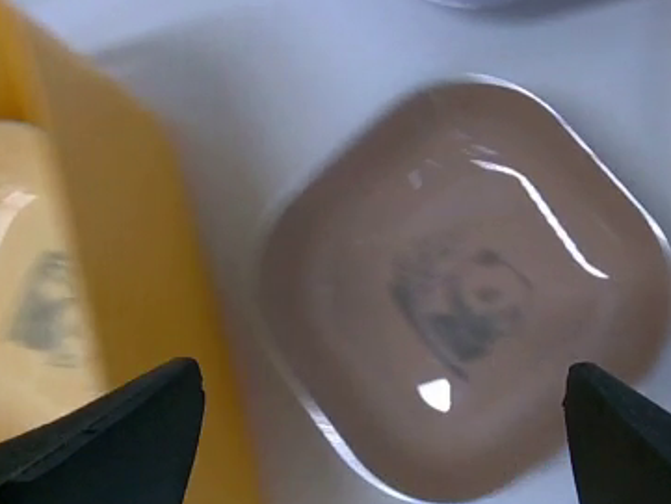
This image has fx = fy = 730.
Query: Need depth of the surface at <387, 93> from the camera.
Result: Approx. 0.326 m
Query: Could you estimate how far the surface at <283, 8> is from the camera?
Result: Approx. 0.347 m
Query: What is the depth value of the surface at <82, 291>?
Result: Approx. 0.229 m
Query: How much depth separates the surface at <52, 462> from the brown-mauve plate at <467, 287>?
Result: Approx. 0.211 m
